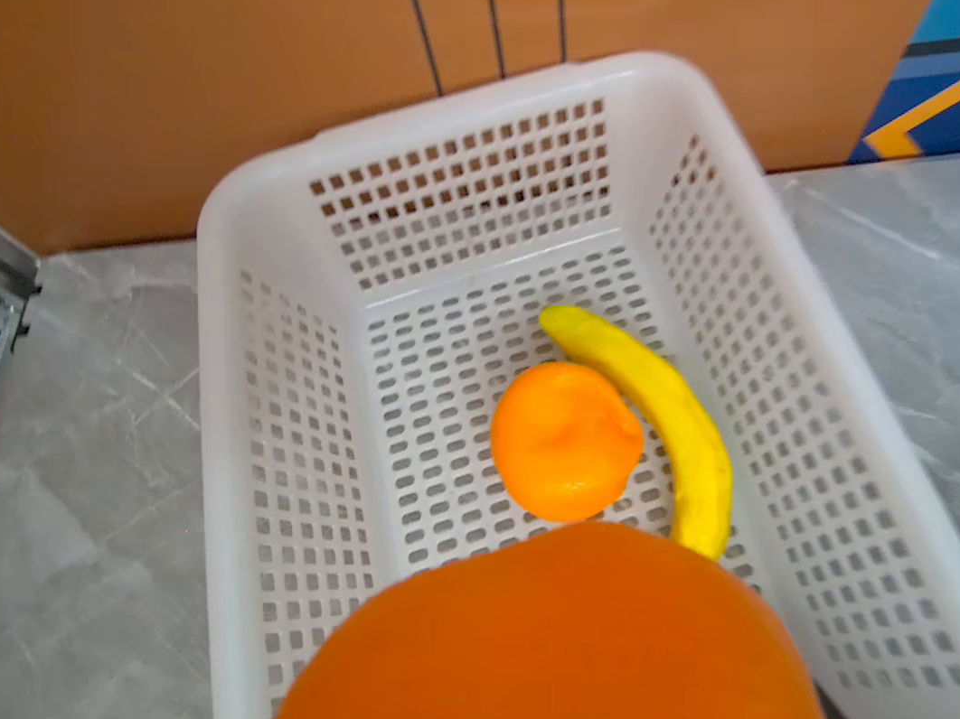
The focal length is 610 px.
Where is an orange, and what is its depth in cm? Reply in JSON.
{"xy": [566, 429], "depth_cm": 29.1}
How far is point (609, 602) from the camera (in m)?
0.073
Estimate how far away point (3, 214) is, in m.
0.405
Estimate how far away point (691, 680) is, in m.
0.063
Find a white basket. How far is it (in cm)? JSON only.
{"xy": [391, 245], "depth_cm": 35.9}
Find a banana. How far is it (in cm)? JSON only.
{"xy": [584, 335], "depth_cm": 33.9}
